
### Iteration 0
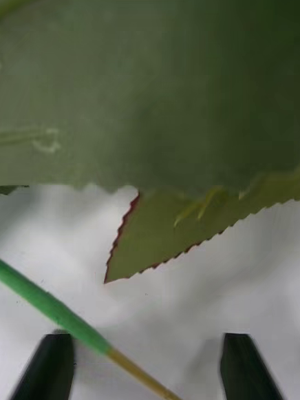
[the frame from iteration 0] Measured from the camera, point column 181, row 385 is 4.5 in away.

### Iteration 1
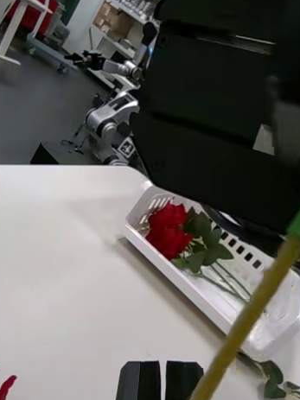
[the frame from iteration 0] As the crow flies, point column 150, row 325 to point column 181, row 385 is 1.3 in.
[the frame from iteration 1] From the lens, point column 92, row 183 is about 31.6 in away.
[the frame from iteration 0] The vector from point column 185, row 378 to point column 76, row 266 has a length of 2.7 in.
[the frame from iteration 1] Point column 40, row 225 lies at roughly 21.7 in from the camera.
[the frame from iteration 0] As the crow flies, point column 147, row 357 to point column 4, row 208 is 3.3 in.
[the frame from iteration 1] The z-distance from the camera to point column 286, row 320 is 22.4 in.
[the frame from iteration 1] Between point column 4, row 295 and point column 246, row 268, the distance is 21.9 in.
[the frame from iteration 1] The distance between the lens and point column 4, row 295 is 15.7 in.
